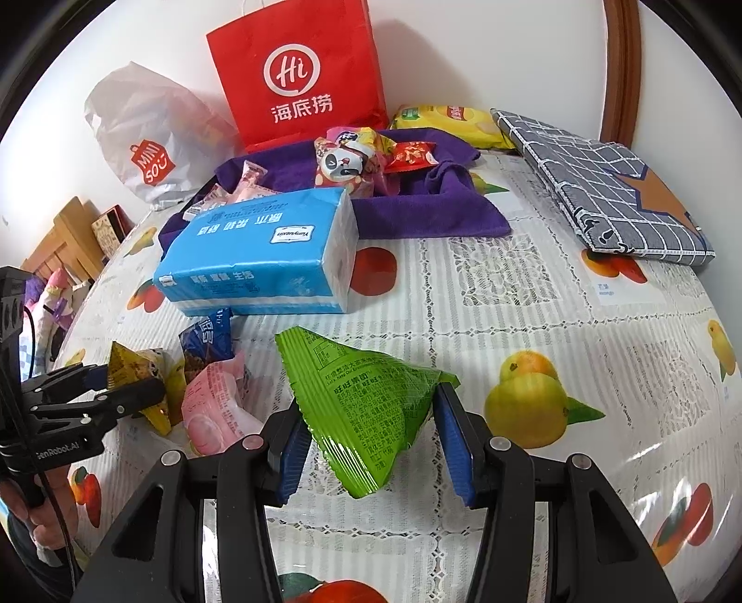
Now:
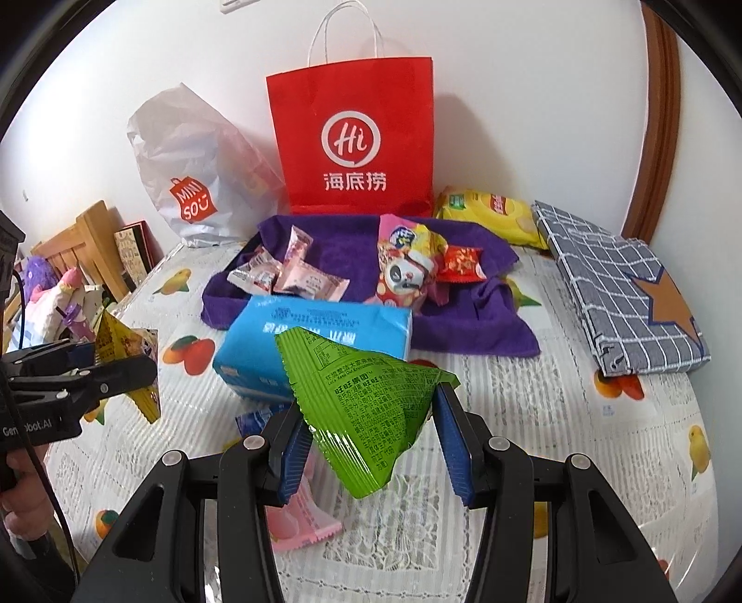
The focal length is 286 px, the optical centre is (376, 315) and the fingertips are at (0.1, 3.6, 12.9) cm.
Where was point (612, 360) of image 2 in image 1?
[600, 234]
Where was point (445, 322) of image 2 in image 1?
[389, 200]
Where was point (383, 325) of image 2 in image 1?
[313, 201]
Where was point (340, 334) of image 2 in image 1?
[266, 217]
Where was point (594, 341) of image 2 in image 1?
[574, 218]
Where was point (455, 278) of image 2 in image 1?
[404, 168]
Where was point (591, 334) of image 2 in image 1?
[570, 212]
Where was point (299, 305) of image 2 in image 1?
[234, 207]
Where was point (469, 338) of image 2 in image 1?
[422, 218]
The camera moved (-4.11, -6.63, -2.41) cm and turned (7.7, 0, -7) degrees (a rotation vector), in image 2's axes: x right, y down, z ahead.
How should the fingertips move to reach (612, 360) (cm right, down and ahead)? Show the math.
In image 1: (600, 234)
Lens distortion: too large to triangulate
Depth by eye ~ 21.4 cm
Right of the camera ~ 24.0 cm
Down from the camera ~ 4.5 cm
From the fingertips = (right, down, depth) - fingertips = (24.0, 4.5, 21.4) - (0.1, 3.6, 12.9) = (23.9, 0.9, 8.5) cm
Would the fingertips close on that exact spot? no
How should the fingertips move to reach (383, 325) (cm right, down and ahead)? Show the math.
In image 1: (313, 201)
Lens distortion: too large to triangulate
Depth by eye ~ 21.9 cm
Right of the camera = (x - centre x) * depth / focal length = (383 - 376) * 21.9 / 286 = 0.5 cm
Down from the camera = (y - centre y) * depth / focal length = (325 - 315) * 21.9 / 286 = 0.8 cm
From the fingertips = (right, down, depth) - fingertips = (0.5, 0.8, 21.9) - (0.1, 3.6, 12.9) = (0.4, -2.8, 9.0) cm
Would the fingertips close on that exact spot? no
